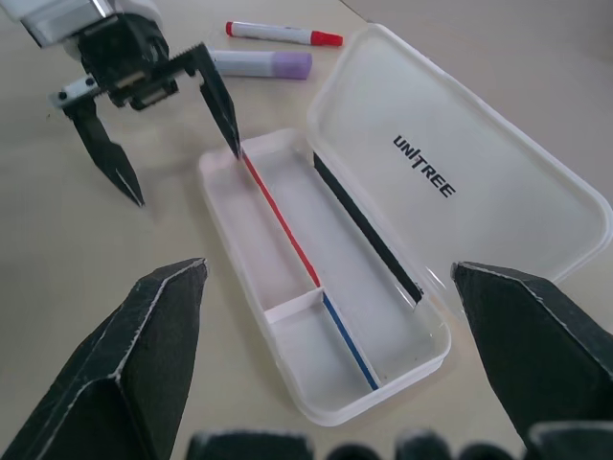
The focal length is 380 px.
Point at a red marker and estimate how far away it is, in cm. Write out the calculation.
Pixel: (235, 29)
Opposite edges: (226, 27), (342, 40)
Size in pixels = √((342 - 226)² + (40 - 27)²) = 117 px
True size ≈ 12.7 cm
Depth = focal length × true size / size in pixels = 380 × 12.7 / 117 = 41.2 cm
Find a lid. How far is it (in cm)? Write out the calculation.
Pixel: (450, 182)
Opposite edges: (393, 251), (499, 116)
Size in pixels = √((499 - 393)² + (251 - 116)²) = 172 px
True size ≈ 9.2 cm
Depth = focal length × true size / size in pixels = 380 × 9.2 / 172 = 20.3 cm
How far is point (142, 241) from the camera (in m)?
0.251
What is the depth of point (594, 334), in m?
0.062
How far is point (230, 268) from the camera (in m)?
0.237
